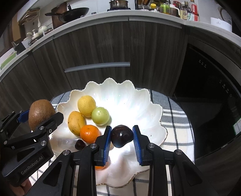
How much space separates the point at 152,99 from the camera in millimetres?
311

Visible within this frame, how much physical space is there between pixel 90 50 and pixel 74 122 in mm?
567

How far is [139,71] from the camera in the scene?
67.6 centimetres

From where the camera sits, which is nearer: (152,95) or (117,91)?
(117,91)

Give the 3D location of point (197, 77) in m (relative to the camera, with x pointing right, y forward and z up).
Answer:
(0.441, 0.395, 0.156)

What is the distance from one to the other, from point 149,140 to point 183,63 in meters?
0.696

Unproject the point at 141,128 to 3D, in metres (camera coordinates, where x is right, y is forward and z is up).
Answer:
(0.051, 0.228, -0.062)

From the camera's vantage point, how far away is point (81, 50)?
56.1 centimetres

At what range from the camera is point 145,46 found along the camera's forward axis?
1.719 feet

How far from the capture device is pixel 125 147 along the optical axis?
20.7cm

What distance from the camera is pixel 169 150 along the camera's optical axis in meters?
0.193

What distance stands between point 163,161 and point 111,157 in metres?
0.169

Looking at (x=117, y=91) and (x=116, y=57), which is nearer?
(x=117, y=91)

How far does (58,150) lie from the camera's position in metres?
0.162

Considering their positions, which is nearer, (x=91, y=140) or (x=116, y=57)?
(x=91, y=140)

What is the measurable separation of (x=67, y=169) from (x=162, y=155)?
0.239ft

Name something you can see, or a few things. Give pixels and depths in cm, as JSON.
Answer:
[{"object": "grey checked cloth", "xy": [174, 118], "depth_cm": 25.1}, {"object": "white scalloped shell-shaped bowl", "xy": [135, 96], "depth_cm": 25.9}, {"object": "yellow lemon", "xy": [87, 105], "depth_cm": 23.5}, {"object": "dark purple glossy plum", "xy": [121, 136], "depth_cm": 10.3}]

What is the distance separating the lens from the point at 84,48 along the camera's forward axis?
549 millimetres
